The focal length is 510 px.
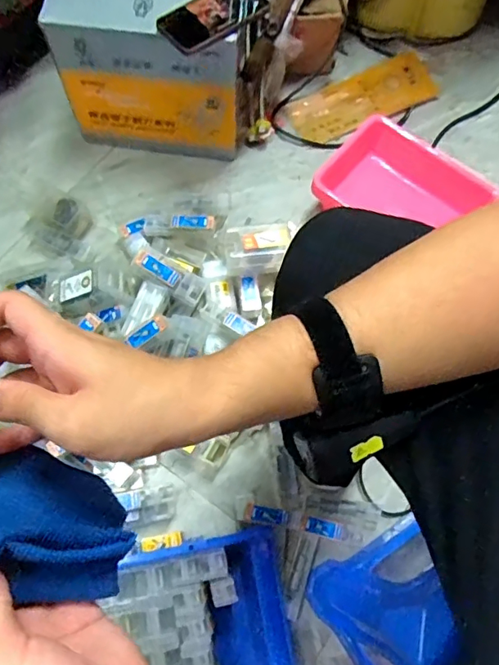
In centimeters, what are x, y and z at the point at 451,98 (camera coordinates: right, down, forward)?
(40.8, -47.3, 105.4)

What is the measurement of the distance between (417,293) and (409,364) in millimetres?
38

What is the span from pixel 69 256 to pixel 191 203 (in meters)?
0.227

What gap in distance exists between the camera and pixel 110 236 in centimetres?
89.8

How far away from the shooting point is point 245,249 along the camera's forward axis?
2.582 feet

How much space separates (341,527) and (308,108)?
30.91 inches

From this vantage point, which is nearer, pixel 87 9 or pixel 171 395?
pixel 171 395

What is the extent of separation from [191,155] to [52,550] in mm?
863

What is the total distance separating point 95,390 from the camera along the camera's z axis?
24.0cm

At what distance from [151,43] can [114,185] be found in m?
0.271

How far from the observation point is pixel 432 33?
1142mm

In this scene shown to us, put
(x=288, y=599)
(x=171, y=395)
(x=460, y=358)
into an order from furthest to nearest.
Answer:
(x=288, y=599) > (x=460, y=358) > (x=171, y=395)

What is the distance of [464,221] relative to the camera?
0.285 m

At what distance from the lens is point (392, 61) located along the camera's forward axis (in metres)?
1.049

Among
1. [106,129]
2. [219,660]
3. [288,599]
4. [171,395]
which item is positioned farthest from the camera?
[106,129]

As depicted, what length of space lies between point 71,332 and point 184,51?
651 millimetres

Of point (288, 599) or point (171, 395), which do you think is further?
point (288, 599)

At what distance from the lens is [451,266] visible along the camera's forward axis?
0.270 m

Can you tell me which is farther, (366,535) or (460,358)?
(366,535)

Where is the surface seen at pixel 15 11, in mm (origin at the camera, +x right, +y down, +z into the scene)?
(-402, -549, 895)

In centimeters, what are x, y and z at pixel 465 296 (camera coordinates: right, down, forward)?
(11.1, -1.8, 26.3)

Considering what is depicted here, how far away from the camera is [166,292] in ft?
2.570

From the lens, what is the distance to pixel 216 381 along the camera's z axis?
0.836 ft
